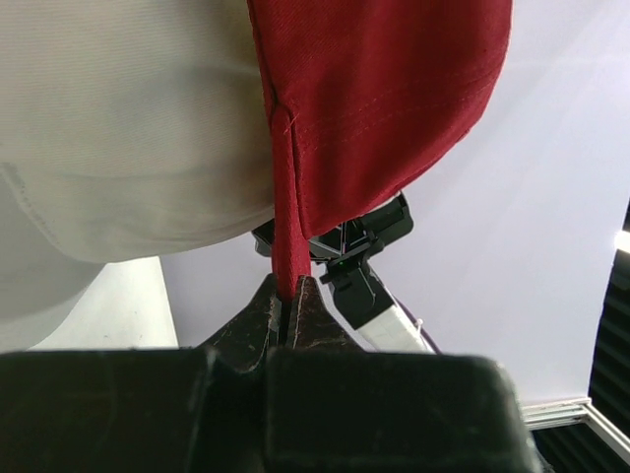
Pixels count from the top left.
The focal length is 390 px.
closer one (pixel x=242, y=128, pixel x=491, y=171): Pixel x=242, y=128
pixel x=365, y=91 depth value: 11.7 centimetres
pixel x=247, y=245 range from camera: 74.0 centimetres
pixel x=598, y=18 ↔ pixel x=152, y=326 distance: 91.5 centimetres
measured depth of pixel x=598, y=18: 66.9 centimetres
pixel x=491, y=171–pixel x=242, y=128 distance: 73.1 centimetres
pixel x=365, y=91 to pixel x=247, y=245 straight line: 64.0 centimetres
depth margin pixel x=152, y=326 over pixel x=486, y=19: 48.9 centimetres
